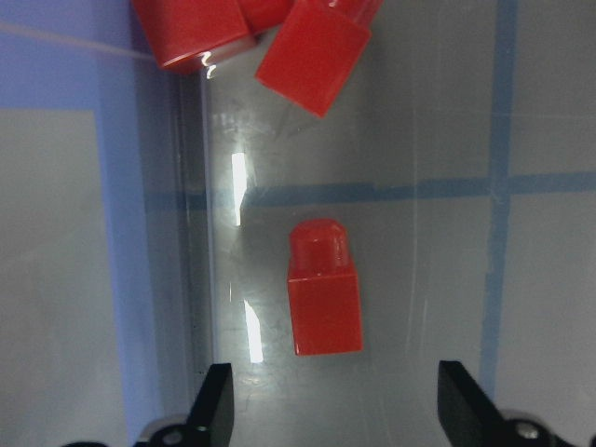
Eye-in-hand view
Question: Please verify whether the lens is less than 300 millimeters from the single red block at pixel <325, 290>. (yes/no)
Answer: yes

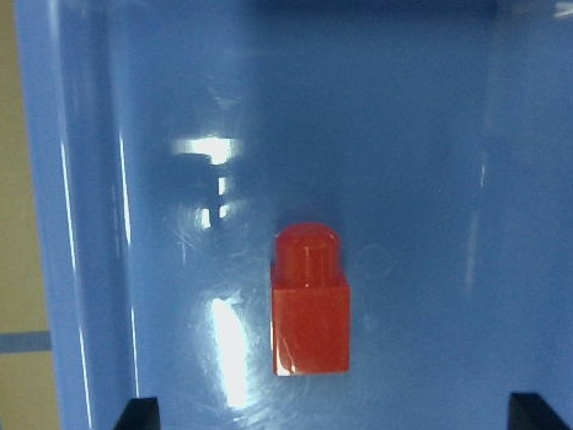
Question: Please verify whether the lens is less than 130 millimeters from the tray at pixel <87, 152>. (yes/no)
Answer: no

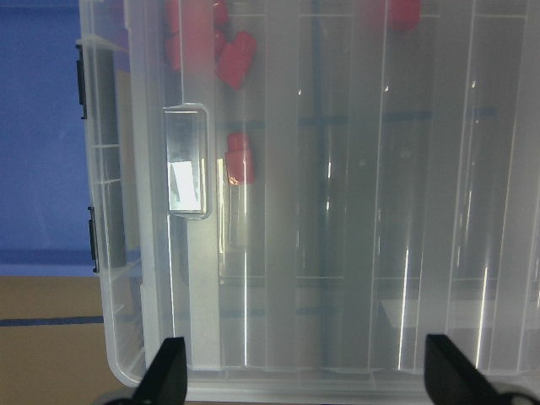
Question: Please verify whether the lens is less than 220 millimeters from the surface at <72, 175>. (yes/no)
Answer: no

